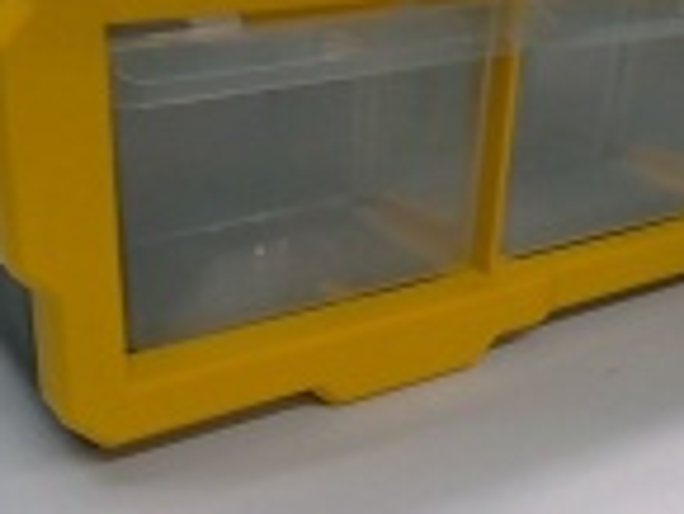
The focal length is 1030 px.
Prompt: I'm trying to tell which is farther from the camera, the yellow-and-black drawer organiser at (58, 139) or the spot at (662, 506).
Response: spot at (662, 506)

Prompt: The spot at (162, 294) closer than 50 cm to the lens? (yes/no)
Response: yes

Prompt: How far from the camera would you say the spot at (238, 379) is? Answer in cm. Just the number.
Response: 26.0

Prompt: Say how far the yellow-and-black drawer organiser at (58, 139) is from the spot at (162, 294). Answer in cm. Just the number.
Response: 5.7

